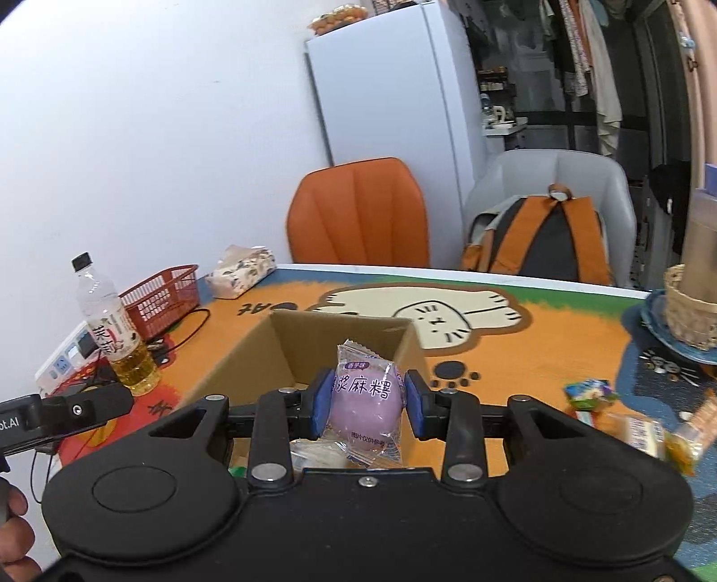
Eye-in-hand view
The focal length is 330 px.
Q1. Give me the range from the camera to the spot at pixel x=305, y=193.
A1. Around 1.125 metres.

Q2. Compare the depth of the spot at pixel x=486, y=134 and the spot at pixel x=499, y=117; which is closer to the camera?
A2. The spot at pixel x=486, y=134.

Q3. Distance between the spot at pixel x=486, y=134 and the spot at pixel x=345, y=216 please
A3. Around 1.002 metres.

Q4. In this picture, how far from the camera is the spot at pixel x=345, y=216?
A4. Around 1.143 metres.

Q5. Along the viewing direction, how far away is the spot at pixel x=457, y=306?
A5. Around 0.468 metres.

Q6. For the log: distance between the spot at pixel x=499, y=117 and the spot at pixel x=407, y=15?
A6. Around 1.312 metres.

Q7. Is the spot at pixel x=407, y=15 in excess of 2 metres from the lens? Reply YES or NO.
A7. NO.

Q8. Guess how far the spot at pixel x=305, y=266 is from the lens.
A8. Around 0.732 metres.

